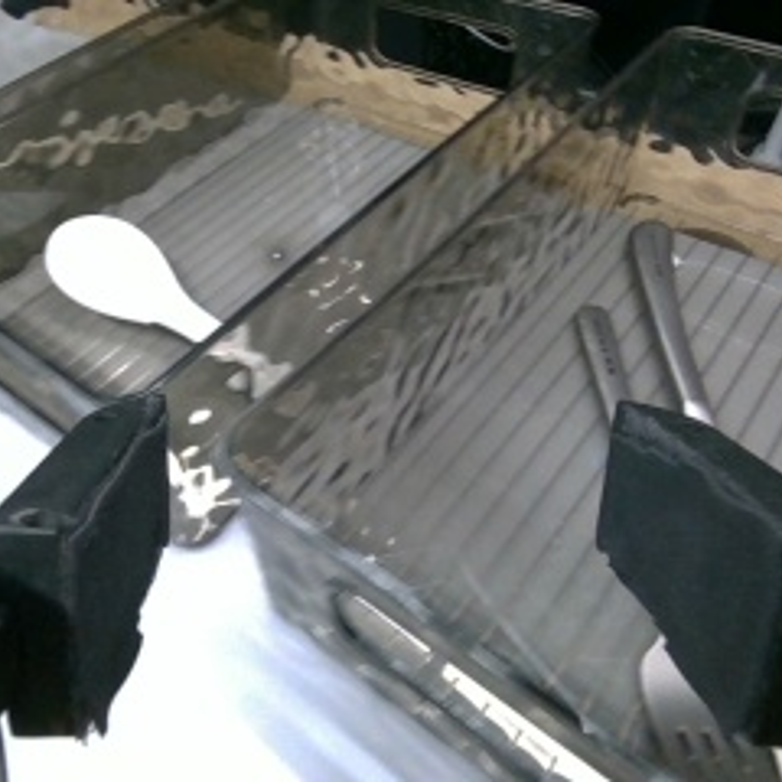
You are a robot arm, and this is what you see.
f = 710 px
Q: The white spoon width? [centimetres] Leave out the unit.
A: 3.7
